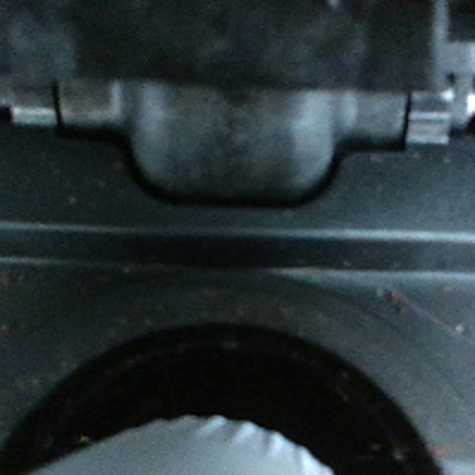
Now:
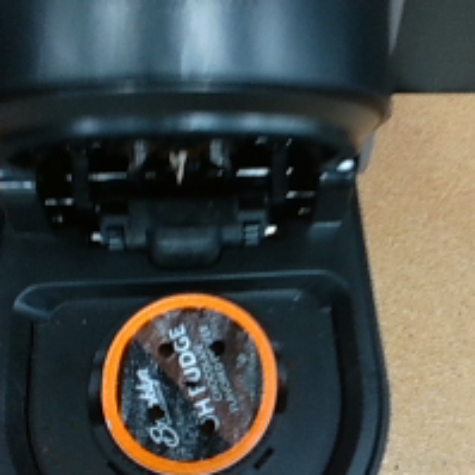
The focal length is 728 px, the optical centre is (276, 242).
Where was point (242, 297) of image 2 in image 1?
[381, 283]
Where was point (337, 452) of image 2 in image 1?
out of view
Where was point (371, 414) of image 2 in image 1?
out of view
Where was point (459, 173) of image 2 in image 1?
out of view
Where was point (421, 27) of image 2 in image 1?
out of view
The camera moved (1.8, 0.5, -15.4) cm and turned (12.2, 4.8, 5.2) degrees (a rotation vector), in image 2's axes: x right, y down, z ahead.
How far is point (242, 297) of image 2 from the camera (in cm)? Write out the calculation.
Match in image 1: (381, 283)
Lens distortion: small
Corrected for the turn = (381, 283) rotated by (-12.2, -4.8, -5.2) degrees = (332, 434)
Shift in y = 434 − 297 = 137 px
Pixels from centre = 434 − 242 = 192 px
Depth = (focal length × move down − pixels from centre × move ahead) ÷ shift = (728 × 0.5 − 192 × (-15.4)) ÷ 137 = (364 − (-2956.8)) ÷ 137 = 3320.8 ÷ 137 = 24.2 cm
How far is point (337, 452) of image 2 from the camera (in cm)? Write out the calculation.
Match in image 1: out of view, so can't triangulate
Estimated depth ≈ 21.7 cm
